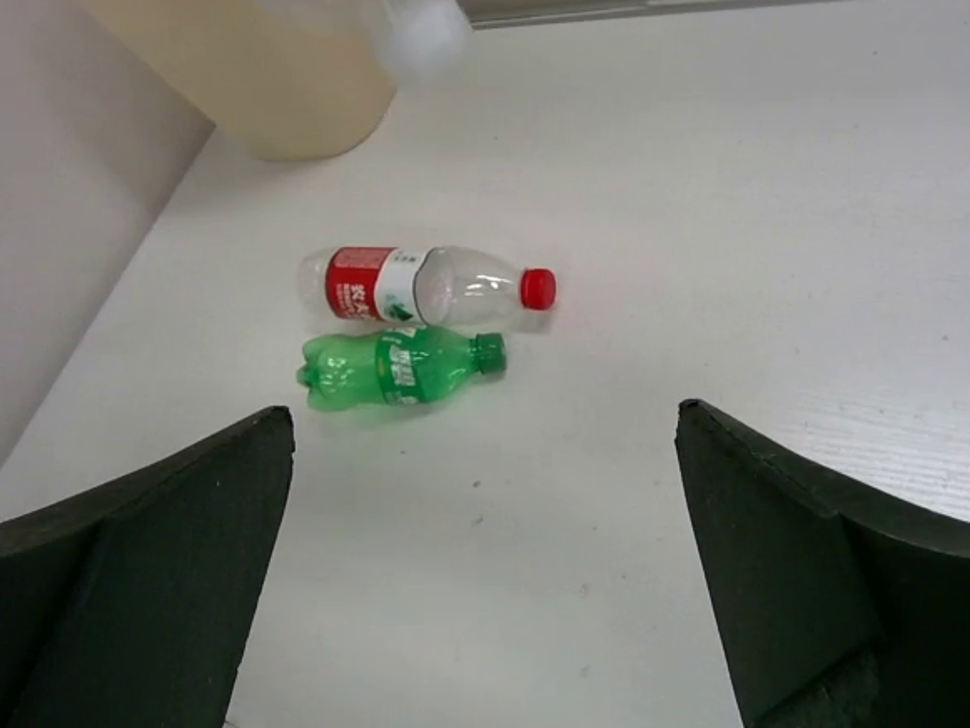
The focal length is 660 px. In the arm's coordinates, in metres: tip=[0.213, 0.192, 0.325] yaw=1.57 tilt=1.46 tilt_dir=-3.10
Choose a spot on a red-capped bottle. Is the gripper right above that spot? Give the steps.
Red-capped bottle: pixel (454, 286)
Going straight down, the gripper lands at: (681, 623)
Gap right in the picture ≈ -0.125 m
Gap up in the picture ≈ 0.237 m
Picture right, in the arm's axes = (cos(yaw), sin(yaw)) = (cos(1.57), sin(1.57)) = (0.001, 1.000)
Picture up, in the arm's axes = (-sin(yaw), cos(yaw)) = (-1.000, 0.001)
Move = gap right × picture right + gap up × picture up = -0.125 × (0.001, 1.000) + 0.237 × (-1.000, 0.001) = (-0.237, -0.125) m
Target = tip + move = (0.213, 0.192) + (-0.237, -0.125) = (-0.024, 0.067) m
Length of the move = √((-0.237)² + (-0.125)²) = 0.268 m
Lined up (within 0.02 m)? 0.268 ≥ 0.02, so no
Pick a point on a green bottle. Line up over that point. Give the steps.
Green bottle: pixel (409, 364)
Going straight down, the gripper lands at: (681, 623)
Gap right in the picture ≈ -0.160 m
Gap up in the picture ≈ 0.178 m
Picture right, in the arm's axes = (cos(yaw), sin(yaw)) = (cos(1.57), sin(1.57)) = (0.001, 1.000)
Picture up, in the arm's axes = (-sin(yaw), cos(yaw)) = (-1.000, 0.001)
Move = gap right × picture right + gap up × picture up = -0.160 × (0.001, 1.000) + 0.178 × (-1.000, 0.001) = (-0.178, -0.160) m
Target = tip + move = (0.213, 0.192) + (-0.178, -0.160) = (0.035, 0.032) m
Length of the move = √((-0.178)² + (-0.160)²) = 0.239 m
Lined up before the move (within 0.02 m)? 0.239 ≥ 0.02, so no
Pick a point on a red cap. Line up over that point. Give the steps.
Red cap: pixel (540, 281)
Going straight down, the gripper lands at: (681, 623)
Gap right in the picture ≈ -0.062 m
Gap up in the picture ≈ 0.235 m
Picture right, in the arm's axes = (cos(yaw), sin(yaw)) = (cos(1.57), sin(1.57)) = (0.001, 1.000)
Picture up, in the arm's axes = (-sin(yaw), cos(yaw)) = (-1.000, 0.001)
Move = gap right × picture right + gap up × picture up = -0.062 × (0.001, 1.000) + 0.235 × (-1.000, 0.001) = (-0.235, -0.062) m
Target = tip + move = (0.213, 0.192) + (-0.235, -0.062) = (-0.022, 0.130) m
Length of the move = √((-0.235)² + (-0.062)²) = 0.243 m
Lined up before the move (within 0.02 m)? 0.243 ≥ 0.02, so no
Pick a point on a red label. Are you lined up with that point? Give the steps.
Red label: pixel (354, 269)
Going straight down, the gripper lands at: (681, 623)
Gap right in the picture ≈ -0.208 m
Gap up in the picture ≈ 0.267 m
Picture right, in the arm's axes = (cos(yaw), sin(yaw)) = (cos(1.57), sin(1.57)) = (0.001, 1.000)
Picture up, in the arm's axes = (-sin(yaw), cos(yaw)) = (-1.000, 0.001)
Move = gap right × picture right + gap up × picture up = -0.208 × (0.001, 1.000) + 0.267 × (-1.000, 0.001) = (-0.267, -0.208) m
Target = tip + move = (0.213, 0.192) + (-0.267, -0.208) = (-0.054, -0.016) m
Length of the move = √((-0.267)² + (-0.208)²) = 0.338 m
Lined up (within 0.02 m)? 0.338 ≥ 0.02, so no
